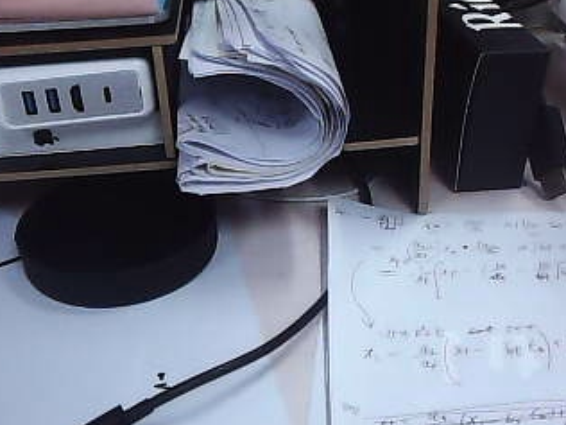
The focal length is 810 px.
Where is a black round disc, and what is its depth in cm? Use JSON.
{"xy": [115, 248], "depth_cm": 38.4}
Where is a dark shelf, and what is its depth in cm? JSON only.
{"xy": [402, 47], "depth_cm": 43.6}
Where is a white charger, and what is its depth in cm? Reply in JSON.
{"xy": [70, 95], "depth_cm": 39.0}
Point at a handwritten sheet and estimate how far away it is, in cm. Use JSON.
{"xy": [556, 406], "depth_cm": 30.5}
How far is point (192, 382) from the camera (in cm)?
30.9
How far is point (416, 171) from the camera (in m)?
0.420
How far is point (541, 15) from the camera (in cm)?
60.2
